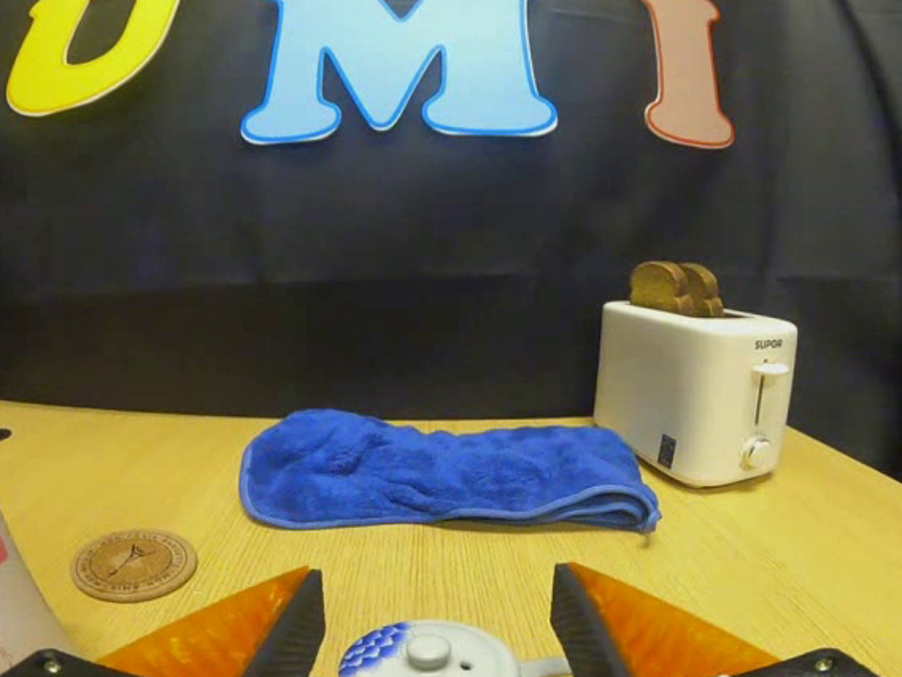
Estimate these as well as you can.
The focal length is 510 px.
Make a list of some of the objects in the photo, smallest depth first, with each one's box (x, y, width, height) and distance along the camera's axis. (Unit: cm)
round wooden coaster: [71, 529, 126, 73], 26.6 cm
white toaster: [594, 300, 203, 186], 37.2 cm
blue towel: [240, 410, 419, 122], 39.3 cm

